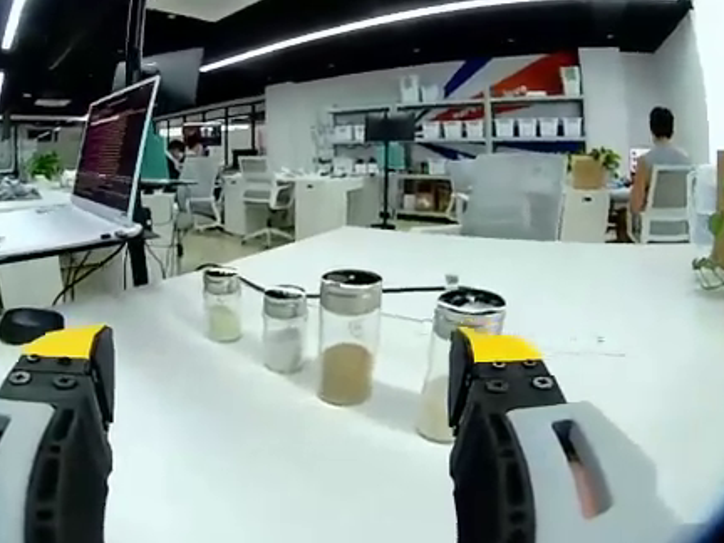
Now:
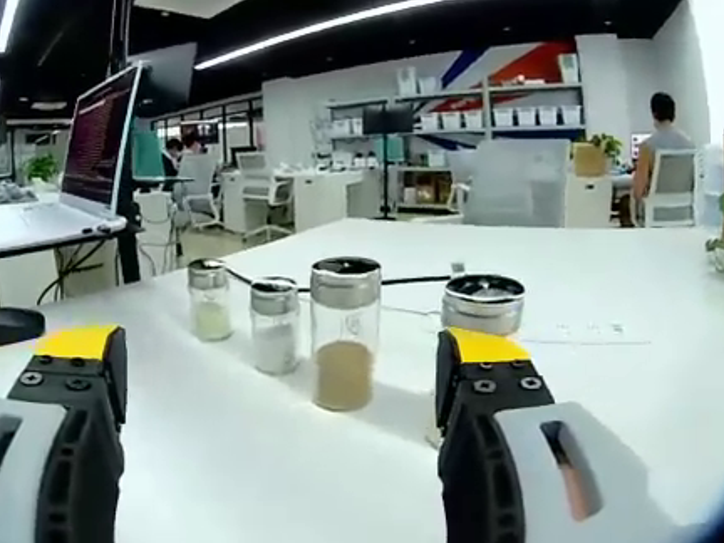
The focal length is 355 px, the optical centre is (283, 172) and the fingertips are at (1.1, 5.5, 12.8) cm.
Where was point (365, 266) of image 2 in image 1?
[369, 278]
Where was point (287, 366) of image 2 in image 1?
[294, 365]
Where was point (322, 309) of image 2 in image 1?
[329, 315]
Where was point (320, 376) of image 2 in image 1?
[325, 374]
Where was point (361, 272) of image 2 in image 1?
[364, 283]
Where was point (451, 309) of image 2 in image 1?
[442, 318]
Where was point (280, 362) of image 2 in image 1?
[288, 362]
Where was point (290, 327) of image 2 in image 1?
[298, 331]
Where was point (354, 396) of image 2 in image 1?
[355, 392]
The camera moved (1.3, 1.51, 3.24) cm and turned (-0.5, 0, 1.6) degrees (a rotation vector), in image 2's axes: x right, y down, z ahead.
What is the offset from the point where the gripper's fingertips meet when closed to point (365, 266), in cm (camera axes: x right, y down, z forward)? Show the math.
In image 1: (369, 278)
Lens distortion: small
Corrected for the turn = (369, 278) rotated by (0.5, 0, -1.6) degrees = (372, 272)
Parallax in x = 372 - 365 = 7 px, too small to triangulate
Depth by eye ~ 25.2 cm
Right of the camera ~ 6.1 cm
Down from the camera ~ 6.9 cm
Offset = (right, down, depth) - fingertips = (6.1, 6.9, 25.2) - (1.1, 5.5, 12.8) = (5.0, 1.4, 12.4) cm
Between the fingers? no
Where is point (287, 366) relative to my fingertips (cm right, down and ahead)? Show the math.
In image 1: (294, 365)
Lens distortion: too large to triangulate
Depth by eye ~ 30.1 cm
Right of the camera ~ 0.4 cm
Down from the camera ~ 18.4 cm
Offset = (right, down, depth) - fingertips = (0.4, 18.4, 30.1) - (1.1, 5.5, 12.8) = (-0.7, 12.9, 17.3) cm
Between the fingers? no
